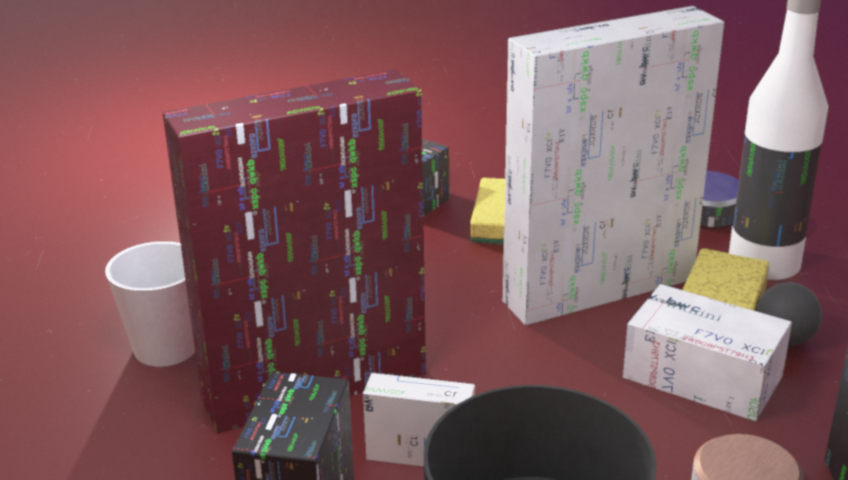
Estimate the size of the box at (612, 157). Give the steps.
Real size ≈ 28.9 cm
Edges: (609, 301), (616, 20)
Size in pixels = √((616 − 609)² + (301 − 20)²) = 281 px
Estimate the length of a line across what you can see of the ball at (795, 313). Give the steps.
Real size ≈ 5.8 cm
Edges: (771, 288), (814, 333)
Size in pixels = √((814 − 771)² + (333 − 288)²) = 62 px
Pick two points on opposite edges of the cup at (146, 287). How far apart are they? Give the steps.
Real size ≈ 11.9 cm
Edges: (141, 244), (157, 365)
Size in pixels = √((157 − 141)² + (365 − 244)²) = 122 px
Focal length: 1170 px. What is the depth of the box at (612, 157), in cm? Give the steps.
Depth = focal length × real size ÷ size in pixels = 1170 × 28.9 ÷ 281 = 120.3 cm
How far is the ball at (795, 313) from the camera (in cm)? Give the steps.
Depth = focal length × real size ÷ size in pixels = 1170 × 5.8 ÷ 62 = 109.5 cm
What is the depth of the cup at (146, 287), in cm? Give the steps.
Depth = focal length × real size ÷ size in pixels = 1170 × 11.9 ÷ 122 = 114.1 cm
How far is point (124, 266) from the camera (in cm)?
112.2
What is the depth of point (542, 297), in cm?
116.3
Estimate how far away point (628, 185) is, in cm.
114.2
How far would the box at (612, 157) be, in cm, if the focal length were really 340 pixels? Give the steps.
Depth = focal length × real size ÷ size in pixels = 340 × 28.9 ÷ 281 = 35.0 cm
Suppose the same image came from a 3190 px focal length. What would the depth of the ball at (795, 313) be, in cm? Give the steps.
Depth = focal length × real size ÷ size in pixels = 3190 × 5.8 ÷ 62 = 298.4 cm
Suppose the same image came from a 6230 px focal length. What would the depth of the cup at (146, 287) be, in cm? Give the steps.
Depth = focal length × real size ÷ size in pixels = 6230 × 11.9 ÷ 122 = 607.7 cm
